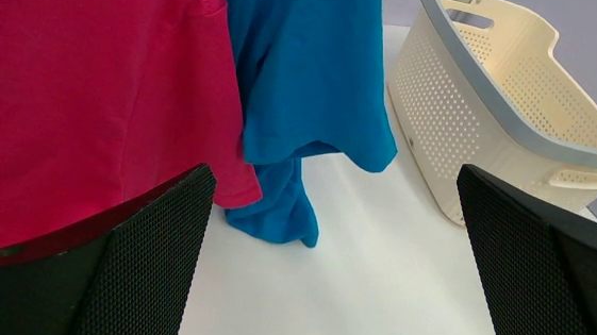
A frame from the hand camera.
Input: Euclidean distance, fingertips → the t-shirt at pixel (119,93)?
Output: 0.18 m
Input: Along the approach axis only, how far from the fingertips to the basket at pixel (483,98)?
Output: 0.26 m
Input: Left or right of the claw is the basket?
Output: Right
